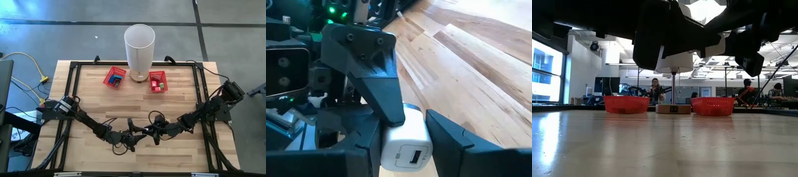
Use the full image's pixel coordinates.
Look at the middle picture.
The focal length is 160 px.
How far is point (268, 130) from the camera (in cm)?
221.0
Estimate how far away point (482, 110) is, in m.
0.202
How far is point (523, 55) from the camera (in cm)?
21.1
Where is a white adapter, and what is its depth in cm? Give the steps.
Position in the image: (407, 140)
Opposite edges: (383, 136), (431, 141)
Size in pixels = sqrt((431 - 383)^2 + (141 - 136)^2) = 48 px
Physical size ≈ 2.6 cm
Depth = focal length * physical size / size in pixels = 160 * 2.6 / 48 = 8.7 cm
